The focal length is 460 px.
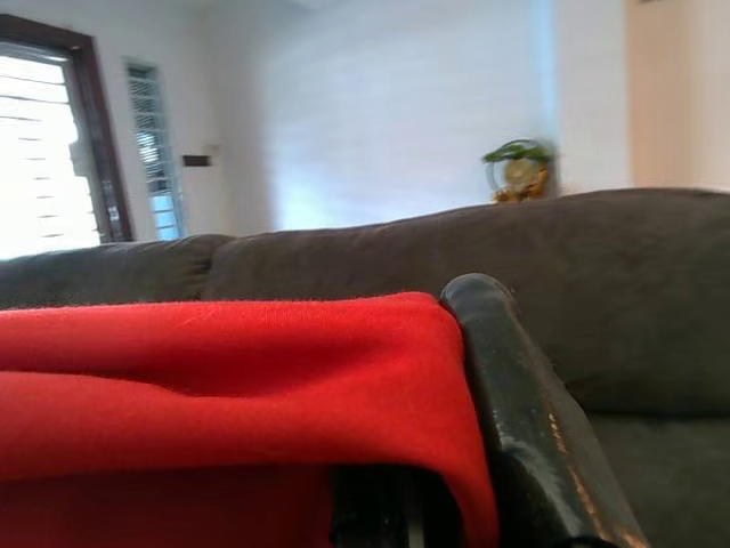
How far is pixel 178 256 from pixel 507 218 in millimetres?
524

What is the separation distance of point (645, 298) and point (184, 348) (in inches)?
18.52

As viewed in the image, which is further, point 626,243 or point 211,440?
point 626,243

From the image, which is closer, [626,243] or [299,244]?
[626,243]

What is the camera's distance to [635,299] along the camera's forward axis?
434 millimetres

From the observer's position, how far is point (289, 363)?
0.207ft

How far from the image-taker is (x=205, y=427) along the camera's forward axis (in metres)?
0.069

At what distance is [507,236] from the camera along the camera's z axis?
1.604ft

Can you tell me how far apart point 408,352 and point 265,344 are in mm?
20

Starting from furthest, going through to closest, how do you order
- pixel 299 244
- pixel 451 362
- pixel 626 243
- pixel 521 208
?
pixel 299 244 > pixel 521 208 > pixel 626 243 > pixel 451 362

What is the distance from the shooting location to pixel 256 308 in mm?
67

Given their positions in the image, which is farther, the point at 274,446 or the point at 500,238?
the point at 500,238

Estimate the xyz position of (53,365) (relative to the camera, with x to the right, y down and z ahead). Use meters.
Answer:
(-0.048, 0.015, 0.071)

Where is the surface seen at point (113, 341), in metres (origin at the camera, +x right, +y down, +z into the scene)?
(-0.037, 0.011, 0.068)

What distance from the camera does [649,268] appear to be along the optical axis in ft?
1.428

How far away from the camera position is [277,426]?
6.5 centimetres

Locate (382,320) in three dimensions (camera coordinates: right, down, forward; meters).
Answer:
(0.003, 0.007, 0.064)

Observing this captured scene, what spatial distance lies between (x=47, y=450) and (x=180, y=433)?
0.023m

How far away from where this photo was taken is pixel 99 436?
0.073 meters

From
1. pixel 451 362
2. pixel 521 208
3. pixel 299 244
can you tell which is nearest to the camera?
pixel 451 362

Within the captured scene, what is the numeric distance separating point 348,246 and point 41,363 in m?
0.503

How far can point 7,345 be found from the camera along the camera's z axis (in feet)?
0.231
